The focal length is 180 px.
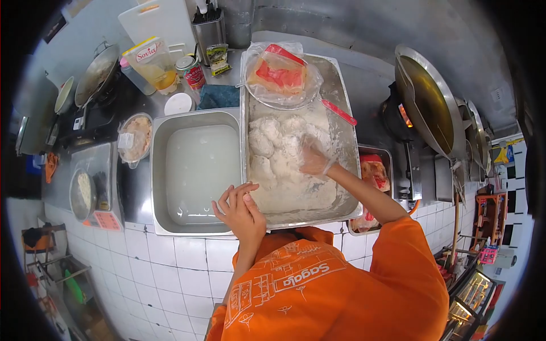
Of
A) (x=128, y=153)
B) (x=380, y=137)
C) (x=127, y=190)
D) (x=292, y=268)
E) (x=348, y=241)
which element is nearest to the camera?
(x=292, y=268)

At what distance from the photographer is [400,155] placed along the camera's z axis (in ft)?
2.13

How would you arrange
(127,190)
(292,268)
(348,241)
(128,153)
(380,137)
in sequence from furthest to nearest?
(348,241) → (380,137) → (127,190) → (128,153) → (292,268)

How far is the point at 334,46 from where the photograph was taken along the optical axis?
0.71m

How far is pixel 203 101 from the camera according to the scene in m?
0.53

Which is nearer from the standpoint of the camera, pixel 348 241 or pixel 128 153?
pixel 128 153

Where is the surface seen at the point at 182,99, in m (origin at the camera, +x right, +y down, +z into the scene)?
(-0.312, -0.264, 0.507)

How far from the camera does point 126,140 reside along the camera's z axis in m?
0.42

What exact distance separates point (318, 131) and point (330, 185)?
187 millimetres

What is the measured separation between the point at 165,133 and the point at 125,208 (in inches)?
13.49

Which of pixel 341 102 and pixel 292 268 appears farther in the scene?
pixel 341 102

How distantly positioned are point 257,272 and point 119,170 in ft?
1.89

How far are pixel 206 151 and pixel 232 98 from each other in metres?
0.23

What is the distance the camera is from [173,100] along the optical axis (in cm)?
50.8

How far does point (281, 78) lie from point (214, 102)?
0.818ft

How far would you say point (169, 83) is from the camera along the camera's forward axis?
0.51 meters

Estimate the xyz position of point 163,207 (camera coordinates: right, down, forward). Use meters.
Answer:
(-0.317, 0.097, 0.433)

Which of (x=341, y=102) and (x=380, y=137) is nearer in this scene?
(x=341, y=102)

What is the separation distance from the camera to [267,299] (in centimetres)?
21.8

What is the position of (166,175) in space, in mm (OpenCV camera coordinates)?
(-315, 2, 451)

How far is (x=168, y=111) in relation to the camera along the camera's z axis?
511 mm

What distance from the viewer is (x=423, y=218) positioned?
165.0cm

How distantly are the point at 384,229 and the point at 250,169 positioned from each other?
0.39 metres
